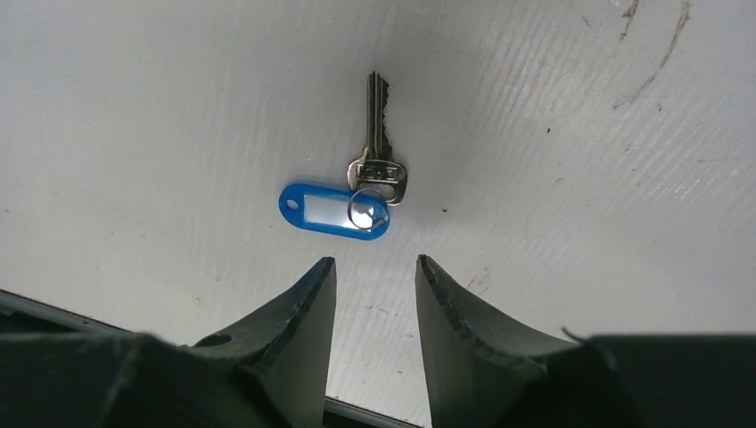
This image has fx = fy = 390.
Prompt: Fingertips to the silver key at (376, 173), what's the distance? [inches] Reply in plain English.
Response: The gap between the jaw tips and the silver key at (376, 173) is about 1.4 inches.

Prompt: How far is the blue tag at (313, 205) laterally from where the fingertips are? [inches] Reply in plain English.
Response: The TCP must translate sideways to align with the blue tag at (313, 205), by 1.1 inches left.

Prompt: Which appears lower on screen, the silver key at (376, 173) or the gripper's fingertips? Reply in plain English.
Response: The gripper's fingertips are lower in the photo.

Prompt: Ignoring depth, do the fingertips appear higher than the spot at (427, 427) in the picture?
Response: Yes.

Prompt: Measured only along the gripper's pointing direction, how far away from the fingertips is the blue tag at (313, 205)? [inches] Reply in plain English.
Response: Ignoring sideways offset, the blue tag at (313, 205) is ahead of the fingertips along the gripper's axis by 1.2 inches.

